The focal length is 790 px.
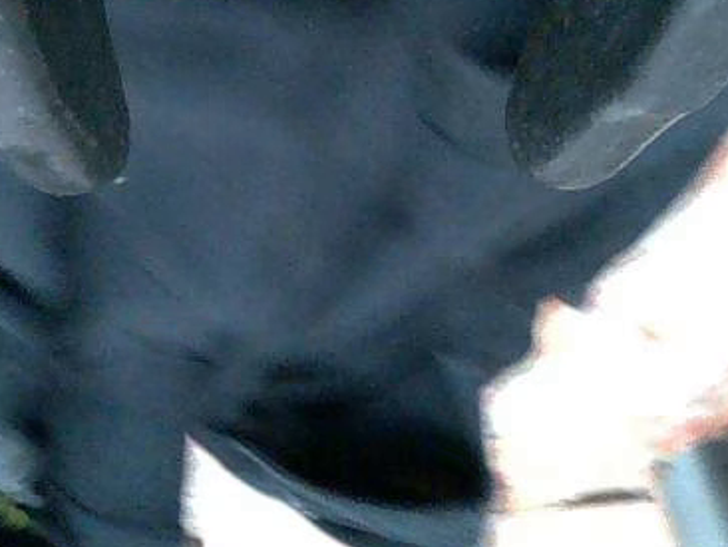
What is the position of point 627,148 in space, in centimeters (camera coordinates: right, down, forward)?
(2.8, -1.3, 8.5)

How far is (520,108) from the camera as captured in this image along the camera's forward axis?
102 millimetres

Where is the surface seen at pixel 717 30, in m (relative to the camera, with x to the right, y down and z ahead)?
(0.028, -0.020, 0.064)

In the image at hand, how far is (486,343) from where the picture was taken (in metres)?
0.359

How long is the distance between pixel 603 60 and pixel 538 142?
0.79 inches

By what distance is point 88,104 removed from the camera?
0.263ft

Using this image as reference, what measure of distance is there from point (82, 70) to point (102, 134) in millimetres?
10

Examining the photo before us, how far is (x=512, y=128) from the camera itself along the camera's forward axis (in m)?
0.106

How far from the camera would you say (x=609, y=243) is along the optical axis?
1.036 ft

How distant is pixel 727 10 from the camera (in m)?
0.062

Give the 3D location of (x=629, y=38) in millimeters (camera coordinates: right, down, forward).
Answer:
(24, -21, 71)

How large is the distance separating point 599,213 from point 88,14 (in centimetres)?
24.6

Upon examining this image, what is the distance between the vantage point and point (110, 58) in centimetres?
9.2

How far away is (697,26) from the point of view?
0.064 m

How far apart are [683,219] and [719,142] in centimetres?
4.9

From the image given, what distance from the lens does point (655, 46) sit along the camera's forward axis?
0.067m
